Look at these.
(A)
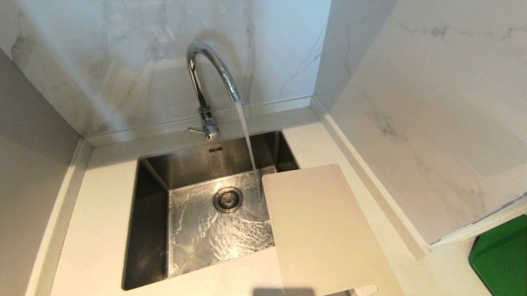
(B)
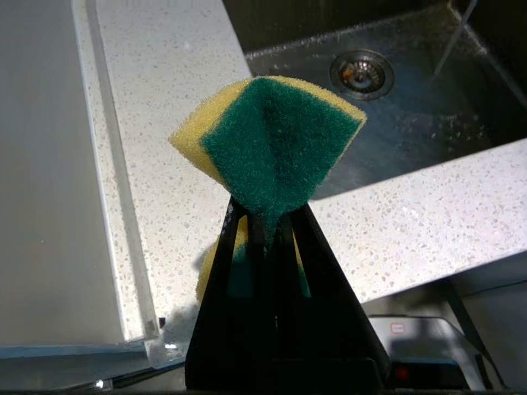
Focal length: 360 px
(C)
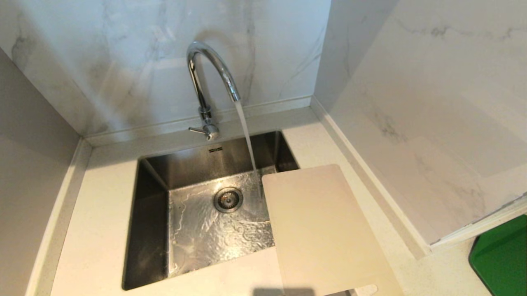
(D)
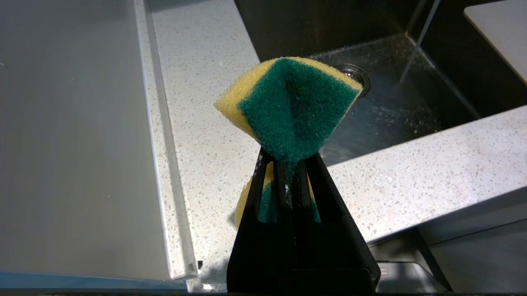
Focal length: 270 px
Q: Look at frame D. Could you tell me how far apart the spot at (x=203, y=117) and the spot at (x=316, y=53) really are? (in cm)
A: About 46.7 cm apart.
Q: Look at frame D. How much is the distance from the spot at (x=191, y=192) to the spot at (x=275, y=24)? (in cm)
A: They're about 47.5 cm apart.
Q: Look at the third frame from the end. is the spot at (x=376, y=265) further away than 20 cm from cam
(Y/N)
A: Y
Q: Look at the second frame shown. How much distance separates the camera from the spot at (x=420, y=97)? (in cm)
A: I'd estimate 65.1 cm.
